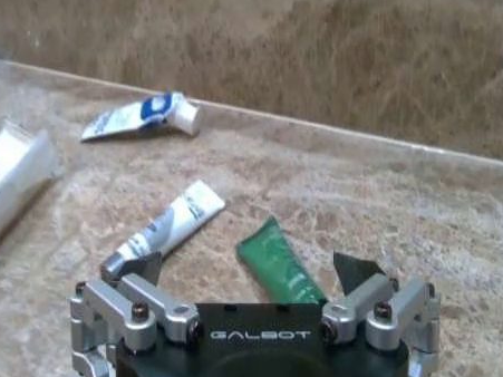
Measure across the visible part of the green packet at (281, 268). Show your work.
Actual size ~ 2.9 cm
Opposite edges: (260, 282), (297, 259)
Size in the image = sqrt((297 - 260)**2 + (282 - 259)**2) = 44 px
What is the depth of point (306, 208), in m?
0.321
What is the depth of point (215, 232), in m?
0.309
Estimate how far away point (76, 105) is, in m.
0.536
